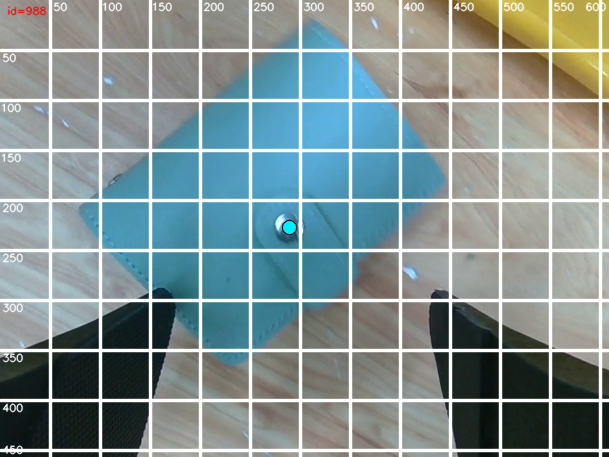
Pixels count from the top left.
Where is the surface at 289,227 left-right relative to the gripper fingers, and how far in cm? Left 0.4cm.
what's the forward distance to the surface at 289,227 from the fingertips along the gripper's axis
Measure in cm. Approximately 1.7cm.
